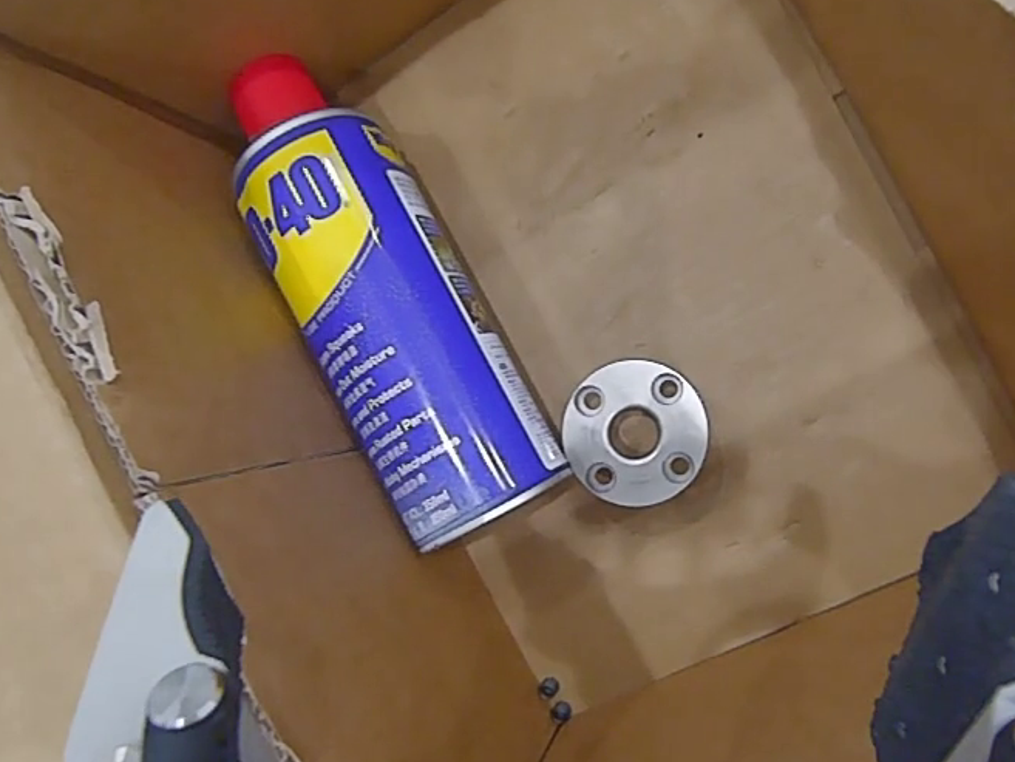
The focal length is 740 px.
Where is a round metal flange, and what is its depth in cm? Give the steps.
Position in the image: (638, 425)
Opposite edges: (561, 432), (708, 432)
Span in the image = 708 - 561 = 147 px
True span ≈ 5.6 cm
Depth = focal length * true span / span in the image = 740 * 5.6 / 147 = 28.2 cm
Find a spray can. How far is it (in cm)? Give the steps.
Position in the image: (425, 379)
Opposite edges: (302, 329), (453, 247)
Span in the image = sqrt((453 - 302)^2 + (329 - 247)^2) = 172 px
True span ≈ 6.2 cm
Depth = focal length * true span / span in the image = 740 * 6.2 / 172 = 26.7 cm
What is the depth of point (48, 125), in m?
0.214
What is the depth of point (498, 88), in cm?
29.9
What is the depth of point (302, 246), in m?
0.258
